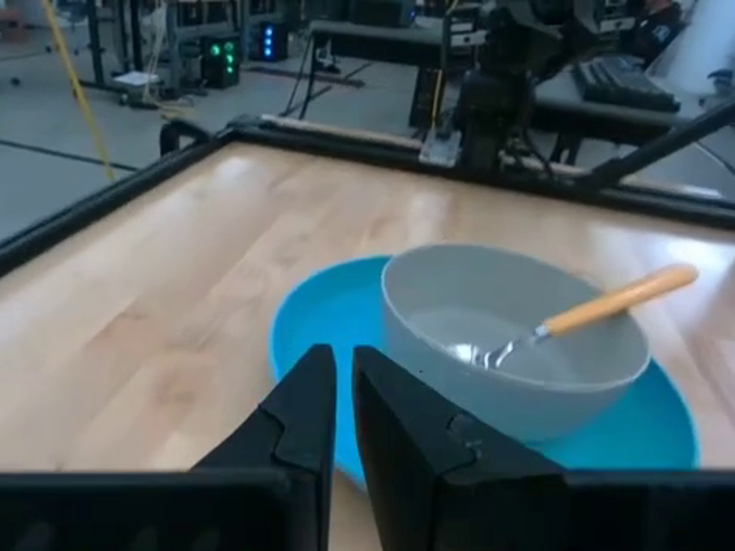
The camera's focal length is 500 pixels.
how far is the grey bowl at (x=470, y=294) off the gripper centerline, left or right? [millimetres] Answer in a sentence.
The horizontal offset in the image from the tool tip to the grey bowl at (x=470, y=294) is 116 millimetres to the right.
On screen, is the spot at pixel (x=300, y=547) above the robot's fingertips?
No.
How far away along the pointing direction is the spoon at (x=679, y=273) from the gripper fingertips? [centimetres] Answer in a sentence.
Counting only the direction the gripper points, the spoon at (x=679, y=273) is ahead of the jaw tips by 19.4 centimetres.
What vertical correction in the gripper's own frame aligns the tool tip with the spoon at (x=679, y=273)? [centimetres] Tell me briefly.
It's 4.3 centimetres down in the gripper's frame.
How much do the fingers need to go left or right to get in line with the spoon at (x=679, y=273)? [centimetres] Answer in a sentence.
Relative to the jaws, the side-to-side position of the spoon at (x=679, y=273) is 22.3 centimetres to the right.
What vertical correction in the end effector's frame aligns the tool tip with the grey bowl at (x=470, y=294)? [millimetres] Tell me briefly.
You'd move 79 millimetres down.
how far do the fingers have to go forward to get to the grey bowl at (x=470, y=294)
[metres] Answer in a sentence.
Along the tool axis, the grey bowl at (x=470, y=294) sits beyond the tool tip by 0.253 metres.
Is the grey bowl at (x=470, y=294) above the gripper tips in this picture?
Yes.
